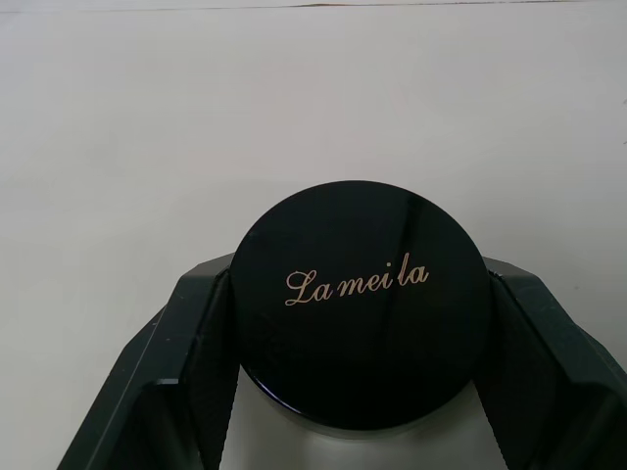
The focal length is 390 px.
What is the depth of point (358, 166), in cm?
13.0
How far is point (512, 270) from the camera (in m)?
0.078
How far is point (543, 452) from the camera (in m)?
0.062
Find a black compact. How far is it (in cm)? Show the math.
Position in the image: (358, 304)
Endpoints: (342, 181), (342, 429)
Span in pixels = 429 - 181 = 248 px
True span: about 5.0 cm
Depth = focal length * true span / span in pixels = 390 * 5.0 / 248 = 7.9 cm
